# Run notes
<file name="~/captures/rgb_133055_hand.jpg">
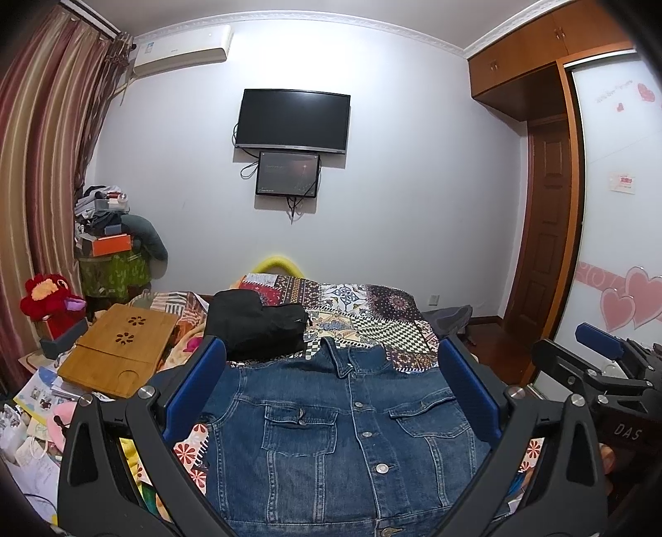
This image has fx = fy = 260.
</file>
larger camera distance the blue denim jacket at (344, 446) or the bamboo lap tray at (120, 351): the bamboo lap tray
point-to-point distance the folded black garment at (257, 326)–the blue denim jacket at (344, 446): 0.3 metres
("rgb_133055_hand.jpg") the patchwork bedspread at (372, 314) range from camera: 0.9 metres
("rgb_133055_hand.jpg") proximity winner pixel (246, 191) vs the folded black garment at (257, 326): the folded black garment at (257, 326)
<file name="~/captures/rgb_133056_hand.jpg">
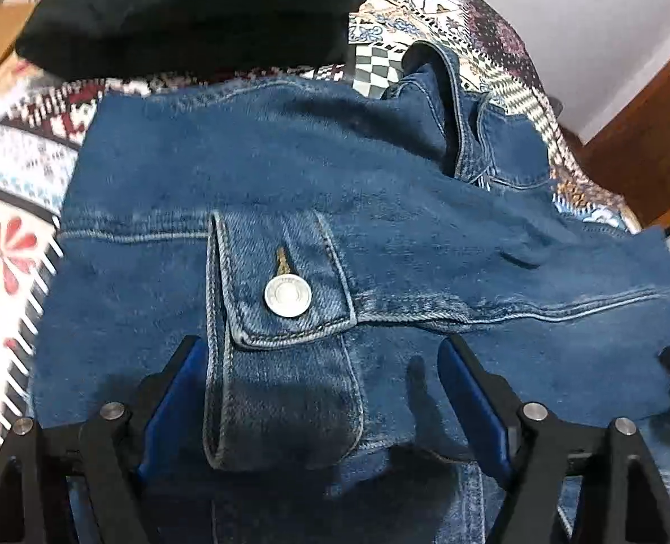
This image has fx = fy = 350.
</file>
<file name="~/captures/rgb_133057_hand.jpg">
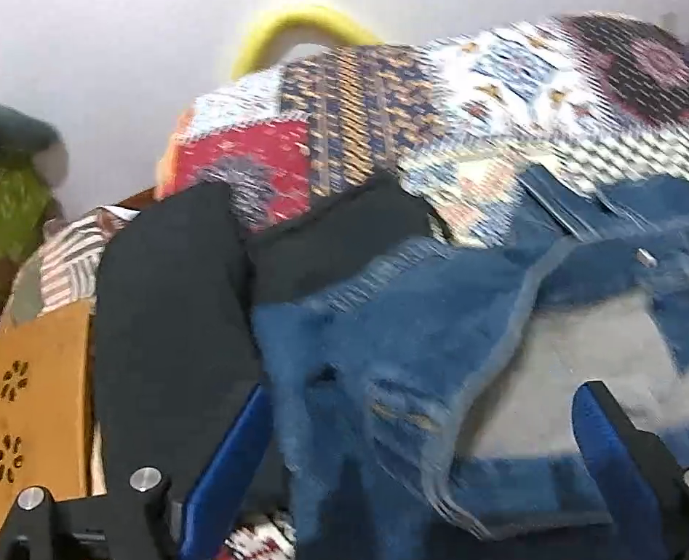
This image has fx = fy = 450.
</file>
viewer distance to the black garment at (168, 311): 0.3 metres
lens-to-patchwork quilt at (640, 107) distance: 0.4 metres
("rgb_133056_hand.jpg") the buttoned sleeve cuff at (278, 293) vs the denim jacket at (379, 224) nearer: the buttoned sleeve cuff
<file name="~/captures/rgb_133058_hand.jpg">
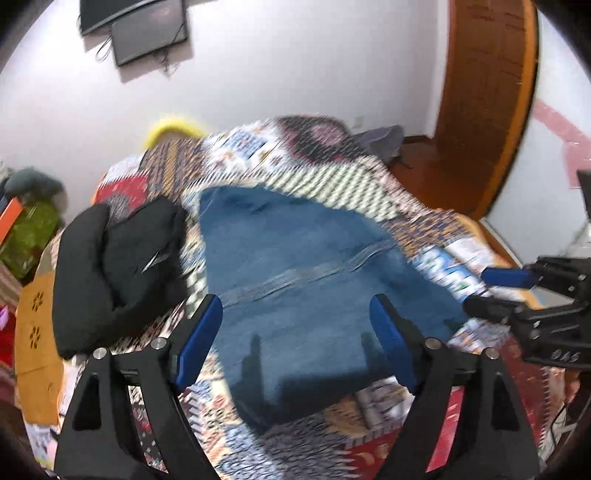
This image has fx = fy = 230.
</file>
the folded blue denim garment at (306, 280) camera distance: 0.2 metres
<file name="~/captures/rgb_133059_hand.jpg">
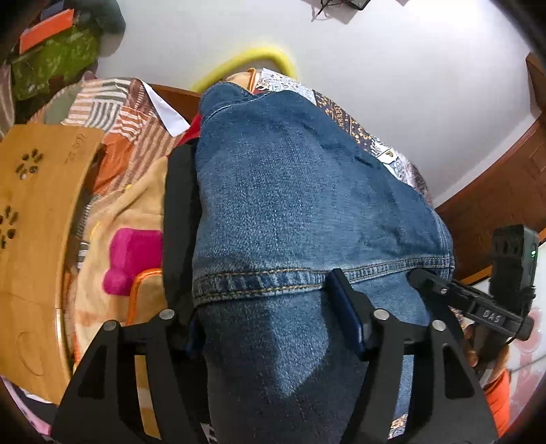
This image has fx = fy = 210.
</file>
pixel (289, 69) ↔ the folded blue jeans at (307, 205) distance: 1.1 metres
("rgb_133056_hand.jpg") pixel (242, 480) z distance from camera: 0.1 metres
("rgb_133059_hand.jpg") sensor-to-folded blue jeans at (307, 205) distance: 0.1 metres
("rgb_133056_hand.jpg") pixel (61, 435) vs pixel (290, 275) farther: pixel (290, 275)
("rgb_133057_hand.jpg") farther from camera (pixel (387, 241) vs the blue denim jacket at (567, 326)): pixel (387, 241)
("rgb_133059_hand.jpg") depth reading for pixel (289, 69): 0.9 metres
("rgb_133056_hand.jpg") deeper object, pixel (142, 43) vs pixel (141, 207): pixel (142, 43)
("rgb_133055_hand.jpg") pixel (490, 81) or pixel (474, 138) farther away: pixel (474, 138)
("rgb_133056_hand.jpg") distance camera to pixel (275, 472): 0.1 metres
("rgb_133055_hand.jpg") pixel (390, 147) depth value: 1.6 metres
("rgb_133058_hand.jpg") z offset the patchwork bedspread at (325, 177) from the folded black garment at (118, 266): 0.3 metres
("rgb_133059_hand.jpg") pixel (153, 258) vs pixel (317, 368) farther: pixel (153, 258)
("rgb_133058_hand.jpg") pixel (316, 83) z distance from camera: 1.1 metres
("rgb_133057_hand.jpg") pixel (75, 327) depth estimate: 0.6 metres
